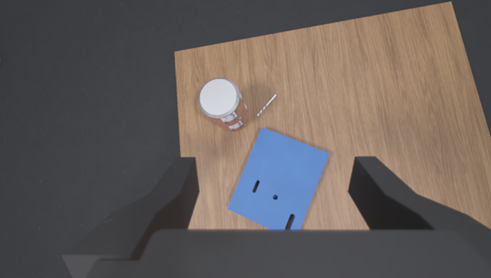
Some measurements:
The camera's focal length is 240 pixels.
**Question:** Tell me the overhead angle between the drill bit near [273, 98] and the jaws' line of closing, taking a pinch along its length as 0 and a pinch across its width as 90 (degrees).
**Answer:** roughly 48°

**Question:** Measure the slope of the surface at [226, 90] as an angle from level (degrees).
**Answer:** roughly 0°

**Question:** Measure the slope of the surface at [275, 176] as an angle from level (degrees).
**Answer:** roughly 0°

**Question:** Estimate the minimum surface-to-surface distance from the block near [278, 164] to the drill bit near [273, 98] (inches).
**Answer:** roughly 1.1in

